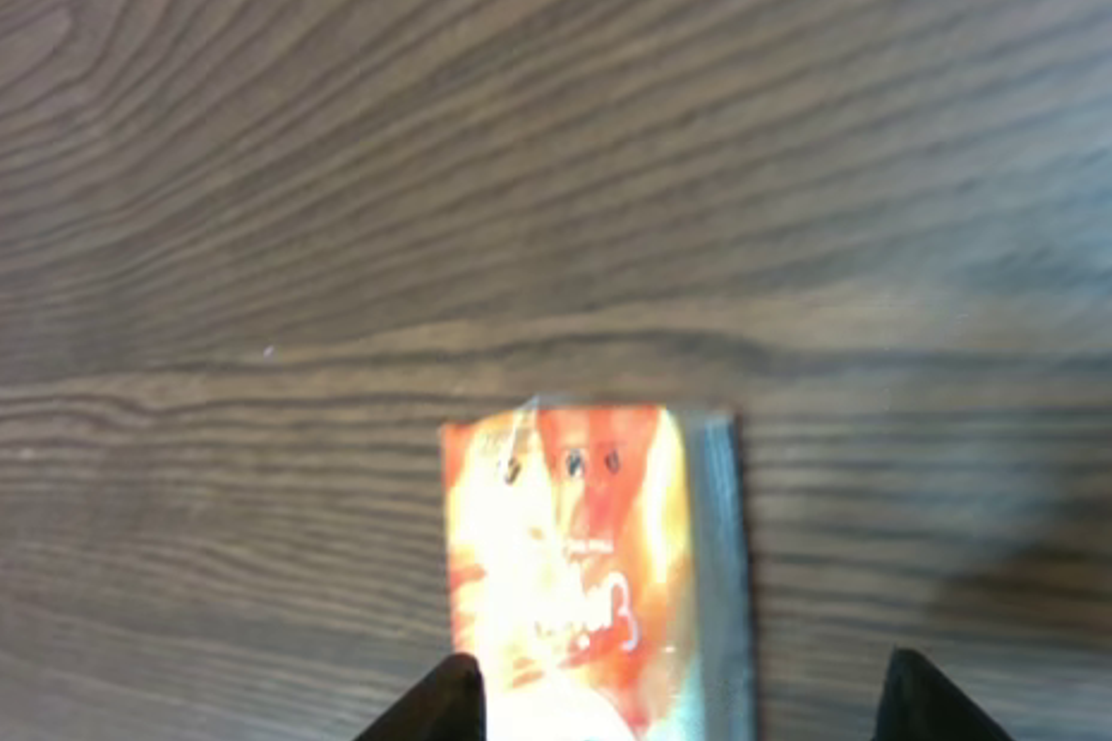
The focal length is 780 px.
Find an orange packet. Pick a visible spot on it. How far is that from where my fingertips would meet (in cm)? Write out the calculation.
Where the fingertips would meet: at (660, 697), depth ~ 9.5 cm
Orange packet: at (595, 499), depth ~ 12.9 cm
Ahead = object depth - fingertip depth = 12.9 - 9.5 = 3.4 cm
Right of the fingertips ~ -1.1 cm
Down from the fingertips ~ -2.1 cm
Total distance = sqrt(ahead**2 + right**2 + down**2) = sqrt(3.4**2 + (-1.1)**2 + (-2.1)**2) = 4.1 cm
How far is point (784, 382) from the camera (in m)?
0.14
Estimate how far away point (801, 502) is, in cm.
14.0
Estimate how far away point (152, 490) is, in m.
0.23
